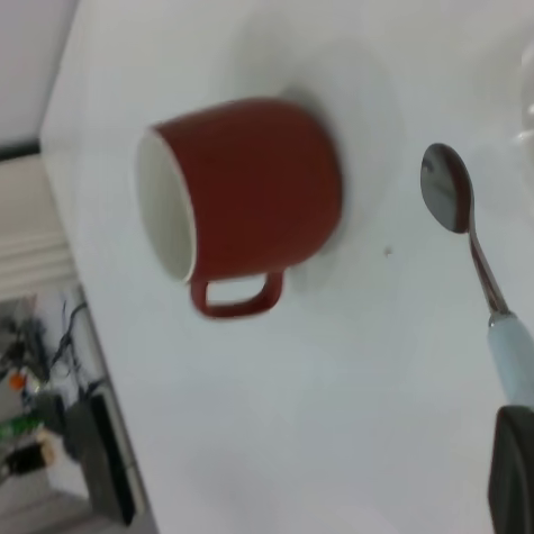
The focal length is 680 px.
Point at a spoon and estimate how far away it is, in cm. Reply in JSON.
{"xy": [528, 382], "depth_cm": 13.2}
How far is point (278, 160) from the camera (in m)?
0.34
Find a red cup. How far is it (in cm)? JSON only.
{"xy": [240, 177], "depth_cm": 32.4}
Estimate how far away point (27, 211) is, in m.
0.91
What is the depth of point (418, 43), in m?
0.29
